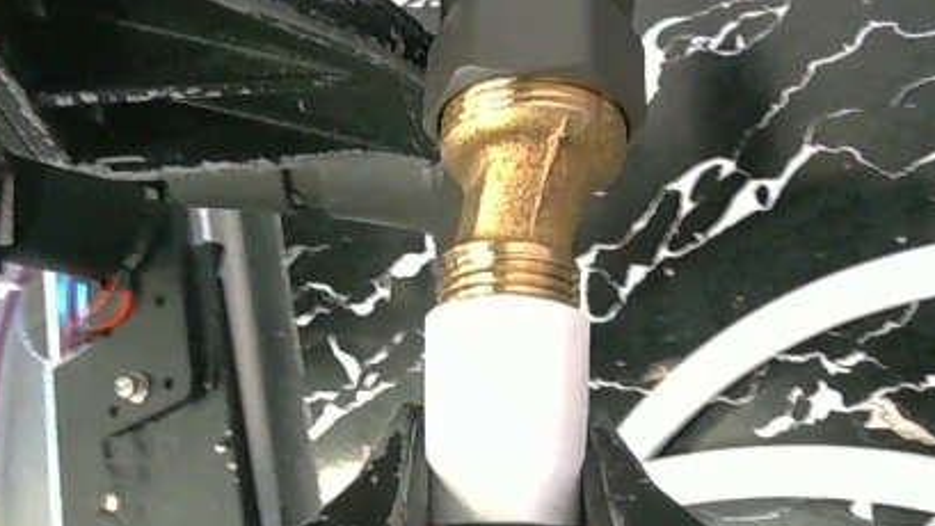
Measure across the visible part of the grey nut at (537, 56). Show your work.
True size ~ 2.8 cm
Edge pixels: (430, 58), (640, 56)
Apparent size = sqrt((640 - 430)**2 + (58 - 56)**2) = 210 px
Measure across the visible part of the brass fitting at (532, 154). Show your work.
True size ~ 2.8 cm
Edge pixels: (531, 295), (534, 78)
Apparent size = sqrt((534 - 531)**2 + (295 - 78)**2) = 217 px
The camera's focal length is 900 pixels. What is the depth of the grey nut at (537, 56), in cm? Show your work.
Distance = focal length * true size / apparent size = 900 * 2.8 / 210 = 12.0 cm
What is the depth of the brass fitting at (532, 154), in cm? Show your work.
Distance = focal length * true size / apparent size = 900 * 2.8 / 217 = 11.6 cm
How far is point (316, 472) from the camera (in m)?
0.355
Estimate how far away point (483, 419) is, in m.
0.114
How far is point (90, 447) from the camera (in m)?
0.424
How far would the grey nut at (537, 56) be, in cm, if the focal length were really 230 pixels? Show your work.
Distance = focal length * true size / apparent size = 230 * 2.8 / 210 = 3.1 cm
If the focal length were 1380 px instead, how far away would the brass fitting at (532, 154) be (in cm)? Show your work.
Distance = focal length * true size / apparent size = 1380 * 2.8 / 217 = 17.8 cm
